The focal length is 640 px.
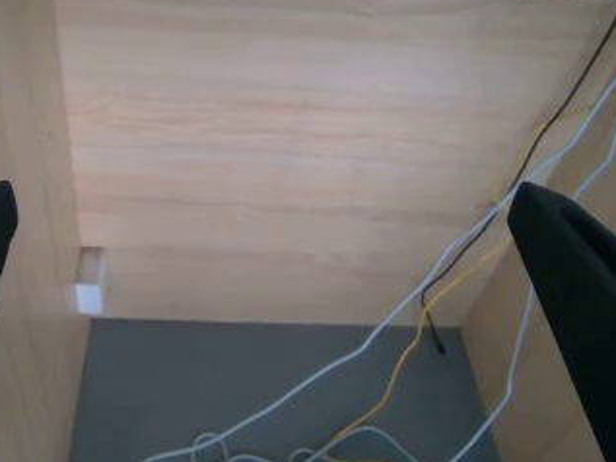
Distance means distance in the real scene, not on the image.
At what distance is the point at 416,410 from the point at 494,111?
57.7cm

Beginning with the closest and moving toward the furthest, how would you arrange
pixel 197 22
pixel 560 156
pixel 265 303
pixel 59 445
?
pixel 197 22 < pixel 59 445 < pixel 560 156 < pixel 265 303

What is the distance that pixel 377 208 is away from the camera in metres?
1.115

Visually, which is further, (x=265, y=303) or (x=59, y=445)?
(x=265, y=303)

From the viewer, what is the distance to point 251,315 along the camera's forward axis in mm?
1292

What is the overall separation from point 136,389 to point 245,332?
23.9 cm

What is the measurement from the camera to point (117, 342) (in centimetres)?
121.1

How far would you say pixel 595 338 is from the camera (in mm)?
112

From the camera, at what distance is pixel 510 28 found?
0.896m

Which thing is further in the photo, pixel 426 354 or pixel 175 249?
pixel 426 354

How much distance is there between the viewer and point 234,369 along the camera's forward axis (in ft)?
4.029

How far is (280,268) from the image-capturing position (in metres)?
1.199

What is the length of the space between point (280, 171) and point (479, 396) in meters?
0.609

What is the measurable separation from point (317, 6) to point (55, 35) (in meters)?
0.332

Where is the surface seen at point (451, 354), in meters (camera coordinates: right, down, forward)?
(0.283, 0.248, 1.338)

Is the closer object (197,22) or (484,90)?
(197,22)

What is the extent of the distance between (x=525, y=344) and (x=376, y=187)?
0.379 meters

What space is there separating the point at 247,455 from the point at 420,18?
75.4 cm

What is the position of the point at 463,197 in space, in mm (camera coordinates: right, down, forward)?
(255, -52, 1117)

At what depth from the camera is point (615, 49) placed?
36.41 inches

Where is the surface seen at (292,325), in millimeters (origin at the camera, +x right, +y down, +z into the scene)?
(-28, 193, 1311)

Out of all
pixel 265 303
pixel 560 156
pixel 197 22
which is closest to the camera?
pixel 197 22

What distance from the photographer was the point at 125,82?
33.98 inches
